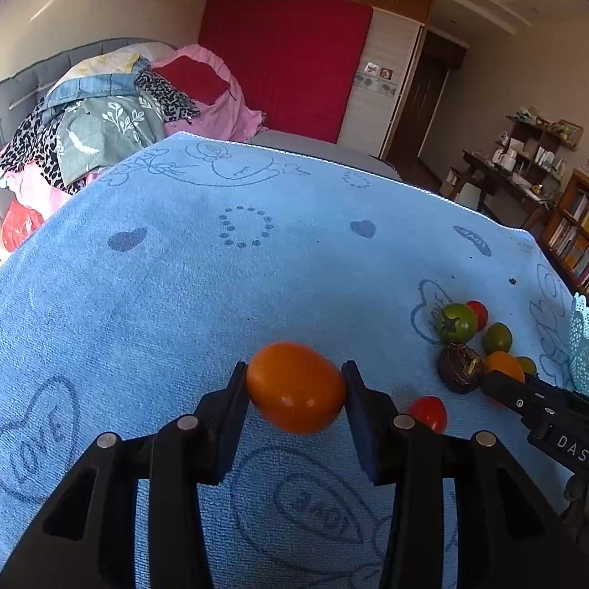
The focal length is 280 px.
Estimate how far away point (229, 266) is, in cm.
20.5
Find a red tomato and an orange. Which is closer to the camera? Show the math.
Red tomato: pixel (429, 409), depth ≈ 13.6 cm
Orange: pixel (297, 388), depth ≈ 9.6 cm
Comparison: 9.6 < 13.6
Answer: orange
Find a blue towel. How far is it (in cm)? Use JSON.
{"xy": [203, 252], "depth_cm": 21.0}
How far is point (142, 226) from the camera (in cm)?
21.5
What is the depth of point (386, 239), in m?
0.291
